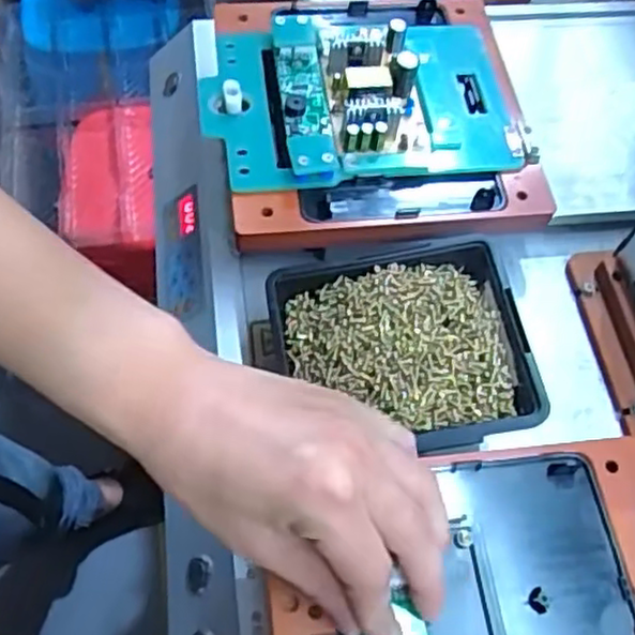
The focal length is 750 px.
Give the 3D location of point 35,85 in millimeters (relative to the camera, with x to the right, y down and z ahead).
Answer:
(-468, -386, 1216)

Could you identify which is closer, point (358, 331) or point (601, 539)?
point (601, 539)

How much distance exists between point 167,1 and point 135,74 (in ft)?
0.462

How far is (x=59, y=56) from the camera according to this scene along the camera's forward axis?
1206 mm

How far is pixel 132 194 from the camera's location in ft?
3.568

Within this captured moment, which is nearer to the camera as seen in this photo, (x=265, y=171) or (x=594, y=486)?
(x=594, y=486)

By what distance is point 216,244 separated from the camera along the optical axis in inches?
19.74

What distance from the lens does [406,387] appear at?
406mm

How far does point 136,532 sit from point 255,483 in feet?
3.511

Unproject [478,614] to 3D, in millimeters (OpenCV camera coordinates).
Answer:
(74, 137, 353)

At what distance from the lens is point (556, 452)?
388 millimetres

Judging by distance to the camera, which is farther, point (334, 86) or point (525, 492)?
point (334, 86)

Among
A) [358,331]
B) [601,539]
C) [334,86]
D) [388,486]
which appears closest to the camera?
[388,486]

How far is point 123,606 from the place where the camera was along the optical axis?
1.251 meters

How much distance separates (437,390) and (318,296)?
0.302 feet

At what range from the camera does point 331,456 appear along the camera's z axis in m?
0.292

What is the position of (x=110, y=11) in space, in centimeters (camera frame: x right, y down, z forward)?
(-34.7, -51.4, 122.7)

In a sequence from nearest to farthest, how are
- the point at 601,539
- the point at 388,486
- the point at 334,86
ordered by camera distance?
the point at 388,486 → the point at 601,539 → the point at 334,86

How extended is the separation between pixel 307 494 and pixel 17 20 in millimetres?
1159

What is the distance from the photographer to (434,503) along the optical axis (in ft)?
1.088

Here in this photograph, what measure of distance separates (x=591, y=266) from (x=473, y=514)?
215 millimetres

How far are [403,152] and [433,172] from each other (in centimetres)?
2.3

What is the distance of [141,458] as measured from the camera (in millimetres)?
310
